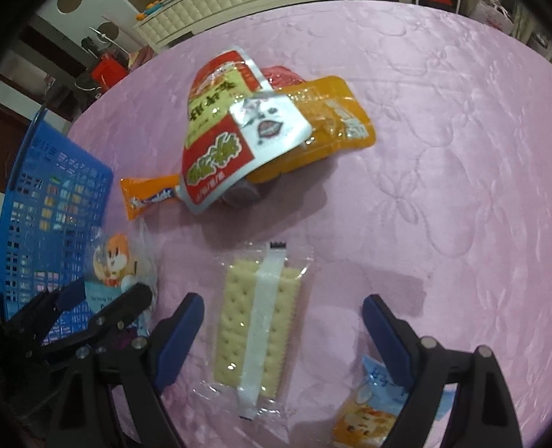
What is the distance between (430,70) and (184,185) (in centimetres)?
22.1

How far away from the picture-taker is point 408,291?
0.342 feet

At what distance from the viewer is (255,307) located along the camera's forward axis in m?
0.113

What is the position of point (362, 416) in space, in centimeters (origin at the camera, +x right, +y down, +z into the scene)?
(4.1, 9.2, 7.2)

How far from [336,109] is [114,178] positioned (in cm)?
23.9

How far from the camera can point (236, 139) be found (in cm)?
11.7

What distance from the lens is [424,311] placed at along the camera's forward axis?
9.8 cm

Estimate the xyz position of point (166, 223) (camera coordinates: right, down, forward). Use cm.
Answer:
(-8.6, -0.1, 16.3)

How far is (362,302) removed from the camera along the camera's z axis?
0.111 metres

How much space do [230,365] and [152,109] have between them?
10.76 inches

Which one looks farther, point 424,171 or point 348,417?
point 424,171

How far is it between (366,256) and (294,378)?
0.275 ft

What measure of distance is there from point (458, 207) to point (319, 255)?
93 mm

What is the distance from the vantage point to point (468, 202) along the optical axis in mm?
101

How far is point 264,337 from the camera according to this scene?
109 mm

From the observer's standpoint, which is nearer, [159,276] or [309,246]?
[309,246]

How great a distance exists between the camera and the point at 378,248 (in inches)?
4.52

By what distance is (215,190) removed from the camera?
119 mm

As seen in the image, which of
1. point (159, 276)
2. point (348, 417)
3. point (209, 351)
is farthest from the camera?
point (159, 276)

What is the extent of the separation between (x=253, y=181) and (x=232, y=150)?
0.071 feet

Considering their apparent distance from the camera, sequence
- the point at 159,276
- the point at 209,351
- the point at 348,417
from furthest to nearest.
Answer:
1. the point at 159,276
2. the point at 209,351
3. the point at 348,417

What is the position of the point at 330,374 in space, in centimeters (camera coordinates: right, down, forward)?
(3.1, 8.6, 10.5)
